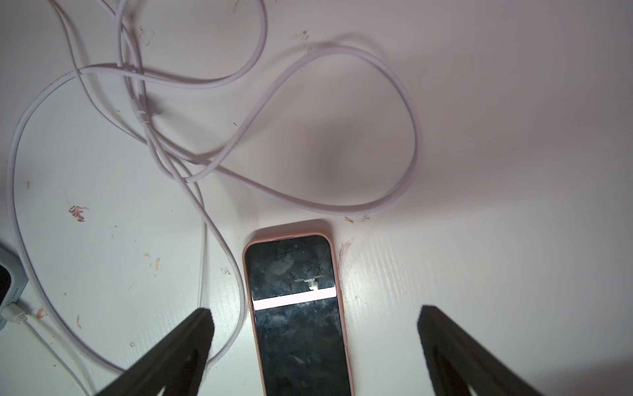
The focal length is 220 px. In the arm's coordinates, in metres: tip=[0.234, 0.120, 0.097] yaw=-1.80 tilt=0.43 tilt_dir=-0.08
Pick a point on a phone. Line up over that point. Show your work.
Phone: at (291, 277)
Spot straight below the gripper: (321, 259)
Gap right in the picture ≈ -0.024 m
Gap up in the picture ≈ -0.015 m
Picture right, in the arm's axes = (cos(yaw), sin(yaw)) = (cos(-1.80), sin(-1.80)) = (-0.227, -0.974)
Picture up, in the arm's axes = (-sin(yaw), cos(yaw)) = (0.974, -0.227)
Move = gap right × picture right + gap up × picture up = -0.024 × (-0.227, -0.974) + (-0.015) × (0.974, -0.227) = (-0.009, 0.027) m
Goal = tip + move = (0.234, 0.120) + (-0.009, 0.027) = (0.225, 0.147) m
Distance to move = √((-0.009)² + 0.027²) = 0.028 m
Already lined up (within 0.02 m)? 0.028 ≥ 0.02, so no
